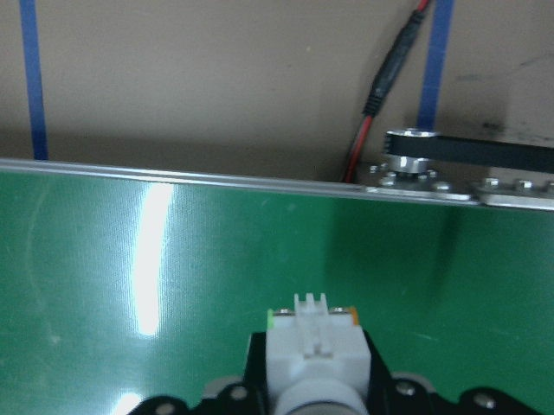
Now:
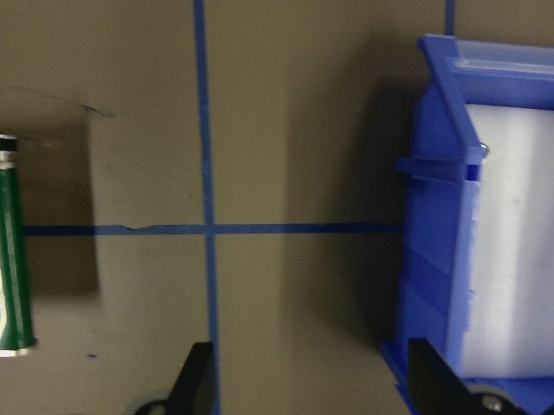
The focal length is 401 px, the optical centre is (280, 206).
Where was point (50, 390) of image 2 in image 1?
out of view
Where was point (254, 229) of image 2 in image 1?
out of view
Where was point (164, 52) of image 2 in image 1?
out of view
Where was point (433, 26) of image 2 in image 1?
out of view
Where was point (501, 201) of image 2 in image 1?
out of view
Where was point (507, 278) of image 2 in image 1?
out of view
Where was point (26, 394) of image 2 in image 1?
out of view
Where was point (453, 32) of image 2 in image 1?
out of view
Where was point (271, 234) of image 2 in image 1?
out of view
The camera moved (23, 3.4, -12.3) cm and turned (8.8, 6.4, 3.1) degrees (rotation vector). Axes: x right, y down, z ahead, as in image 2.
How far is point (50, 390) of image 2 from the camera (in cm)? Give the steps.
Match in image 1: out of view, so can't triangulate
Estimated depth ≈ 43.1 cm
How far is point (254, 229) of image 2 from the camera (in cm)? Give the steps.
Match in image 1: out of view, so can't triangulate
Estimated depth ≈ 41.9 cm
